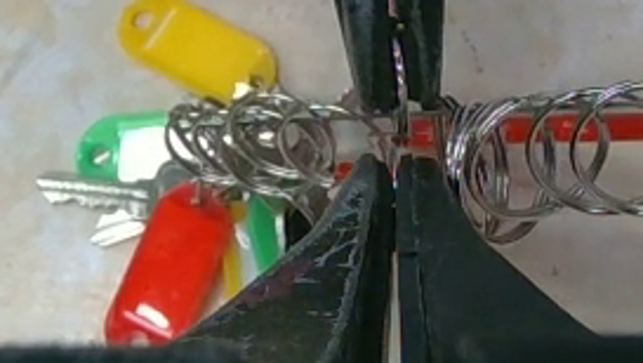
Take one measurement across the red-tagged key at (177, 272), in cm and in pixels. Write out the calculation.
True span: about 2.1 cm
Edges: (135, 255), (213, 288)
Span in pixels = sqrt((213 - 135)^2 + (288 - 255)^2) = 85 px
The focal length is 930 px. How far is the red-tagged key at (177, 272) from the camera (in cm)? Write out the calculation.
Distance = focal length * true span / span in pixels = 930 * 2.1 / 85 = 23.0 cm
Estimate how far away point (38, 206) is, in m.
0.245
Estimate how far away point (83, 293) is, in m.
0.237
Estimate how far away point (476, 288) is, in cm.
9.5
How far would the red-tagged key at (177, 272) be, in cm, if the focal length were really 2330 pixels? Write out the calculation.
Distance = focal length * true span / span in pixels = 2330 * 2.1 / 85 = 57.6 cm
